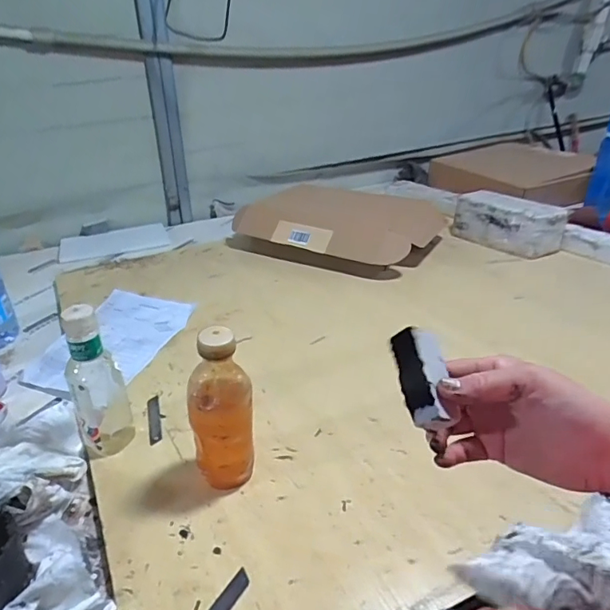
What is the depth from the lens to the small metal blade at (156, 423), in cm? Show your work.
Edges: (153, 396), (157, 443)
True span parallel to the image plane ≈ 6.8 cm
Span in pixels = √((157 − 153)² + (443 − 396)²) = 47 px
Focal length ≈ 490 px
Depth = focal length × true span ÷ span in pixels = 490 × 6.8 ÷ 47 = 70.9 cm
